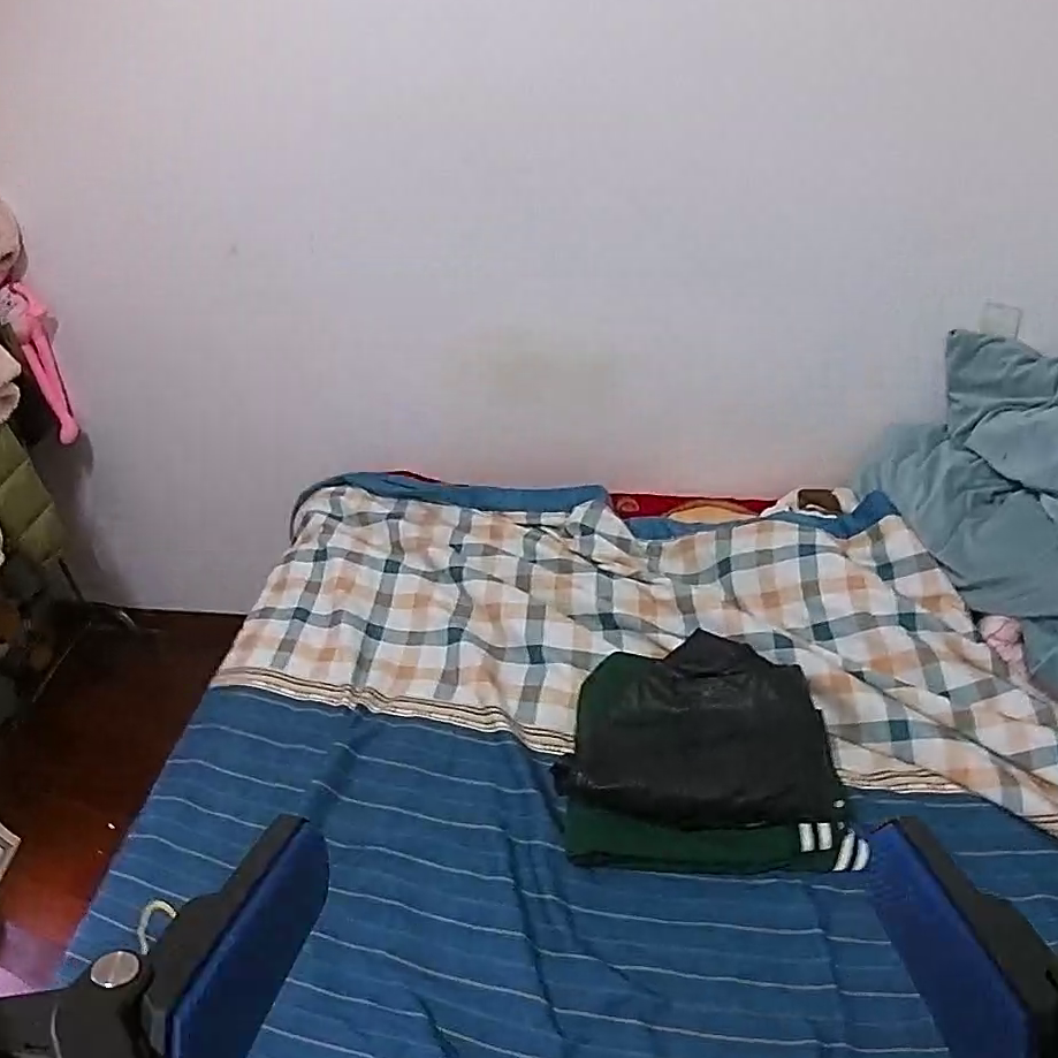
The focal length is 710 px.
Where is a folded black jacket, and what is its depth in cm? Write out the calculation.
Pixel: (697, 745)
Edge pixels: (569, 755), (831, 751)
Apparent span = sqrt((831 - 569)**2 + (755 - 751)**2) = 262 px
Real span ~ 30.9 cm
Distance from the camera = focal length * real span / apparent span = 710 * 30.9 / 262 = 83.7 cm
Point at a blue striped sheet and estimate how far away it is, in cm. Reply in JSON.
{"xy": [588, 1044], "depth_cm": 62.3}
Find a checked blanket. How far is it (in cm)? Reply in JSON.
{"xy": [588, 586], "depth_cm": 114.9}
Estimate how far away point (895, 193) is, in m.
0.945
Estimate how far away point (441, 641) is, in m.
1.065
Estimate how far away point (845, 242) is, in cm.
101.4
